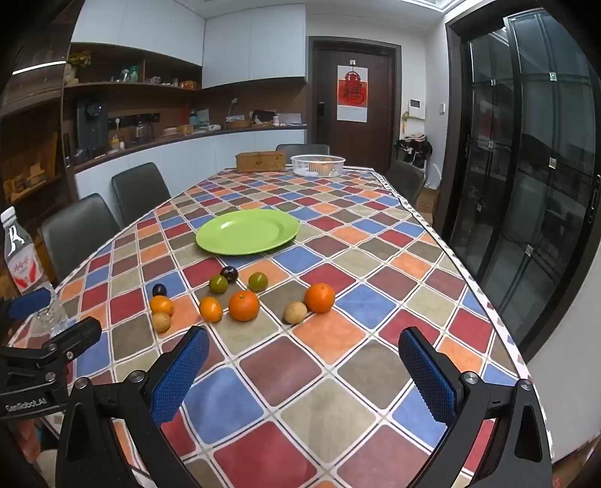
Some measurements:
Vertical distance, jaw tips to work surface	122 millimeters
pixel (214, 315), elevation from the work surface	17 millimeters
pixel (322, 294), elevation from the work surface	30 millimeters
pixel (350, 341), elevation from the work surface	0 millimeters
